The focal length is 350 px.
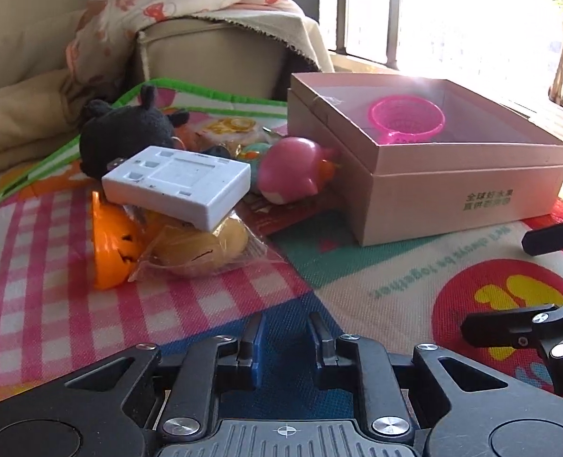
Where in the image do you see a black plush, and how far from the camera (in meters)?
(123, 133), 0.246 meters

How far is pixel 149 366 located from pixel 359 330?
11.6 centimetres

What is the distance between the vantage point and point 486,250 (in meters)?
0.22

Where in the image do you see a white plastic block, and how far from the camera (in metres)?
[178, 183], 0.183 metres

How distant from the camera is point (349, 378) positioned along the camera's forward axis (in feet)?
0.31

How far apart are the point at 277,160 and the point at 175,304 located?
10.4cm

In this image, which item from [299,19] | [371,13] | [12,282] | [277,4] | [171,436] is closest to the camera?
[171,436]

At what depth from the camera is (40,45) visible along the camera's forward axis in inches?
27.57

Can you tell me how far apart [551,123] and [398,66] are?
162.3 centimetres

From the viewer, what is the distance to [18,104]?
45.8cm

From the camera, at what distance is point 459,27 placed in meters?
1.98

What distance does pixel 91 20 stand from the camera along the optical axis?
17.05 inches

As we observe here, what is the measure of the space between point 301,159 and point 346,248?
61mm

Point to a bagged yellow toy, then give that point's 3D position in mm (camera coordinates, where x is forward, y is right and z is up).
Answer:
(199, 247), at (182, -43, -10)

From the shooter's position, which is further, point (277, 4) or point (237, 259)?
point (277, 4)

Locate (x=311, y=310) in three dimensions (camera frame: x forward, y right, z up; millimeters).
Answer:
(181, 15, -42)

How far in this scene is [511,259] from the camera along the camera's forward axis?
20.9cm

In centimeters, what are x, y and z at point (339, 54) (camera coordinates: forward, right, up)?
(299.2, 52.9, 161.4)

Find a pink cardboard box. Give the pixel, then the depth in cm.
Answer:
[465, 190], 21.1 cm

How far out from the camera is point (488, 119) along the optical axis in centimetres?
31.3

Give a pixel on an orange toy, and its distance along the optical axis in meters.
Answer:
(109,247), 0.175 meters

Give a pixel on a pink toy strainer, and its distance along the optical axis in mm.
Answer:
[408,119], 350 mm

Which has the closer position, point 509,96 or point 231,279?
point 231,279
